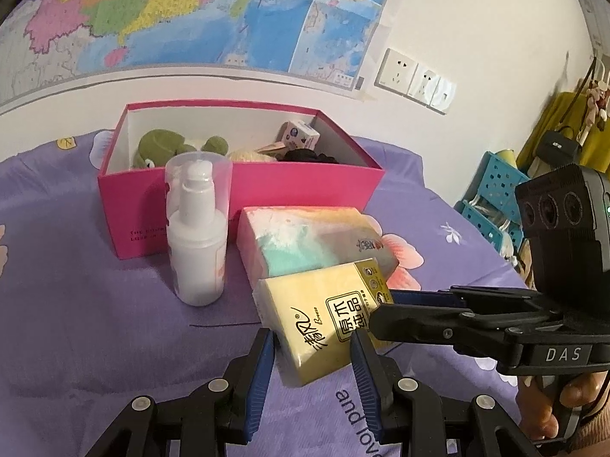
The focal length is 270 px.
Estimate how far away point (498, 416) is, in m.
0.057
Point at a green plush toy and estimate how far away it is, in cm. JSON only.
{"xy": [160, 144], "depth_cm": 25.1}
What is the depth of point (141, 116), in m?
0.241
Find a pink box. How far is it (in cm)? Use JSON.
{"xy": [134, 195], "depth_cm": 16.7}
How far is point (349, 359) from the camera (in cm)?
12.3
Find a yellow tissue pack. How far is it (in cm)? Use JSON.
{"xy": [315, 309], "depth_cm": 12.6}
